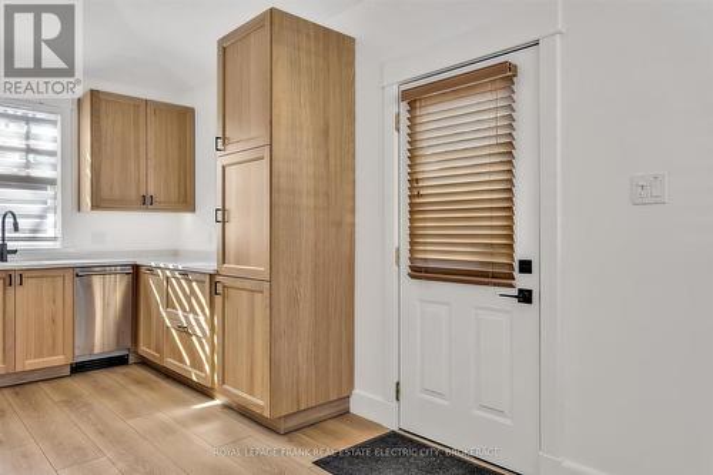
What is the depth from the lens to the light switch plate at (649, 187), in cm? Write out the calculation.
Opposite edges: (630, 189), (667, 189)
Physical size across the line of sight: about 14.2 cm
Size in pixels = 667 - 630 = 37 px
Focal length: about 480 px
Depth = focal length * physical size / size in pixels = 480 * 14.2 / 37 = 184.2 cm
